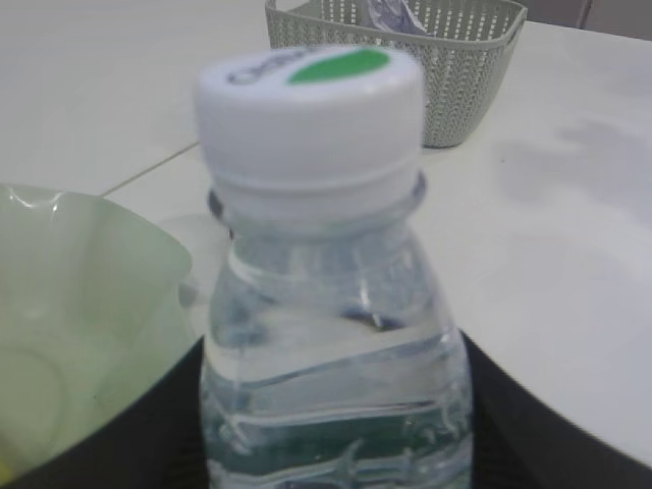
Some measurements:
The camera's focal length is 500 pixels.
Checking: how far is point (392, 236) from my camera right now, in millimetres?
About 329 millimetres

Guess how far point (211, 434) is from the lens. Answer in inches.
About 3.6 inches

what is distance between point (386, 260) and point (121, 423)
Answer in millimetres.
About 243 millimetres

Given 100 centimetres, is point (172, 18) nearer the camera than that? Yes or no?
Yes

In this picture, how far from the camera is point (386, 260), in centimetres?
About 31.0 centimetres

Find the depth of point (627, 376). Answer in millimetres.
About 246 millimetres

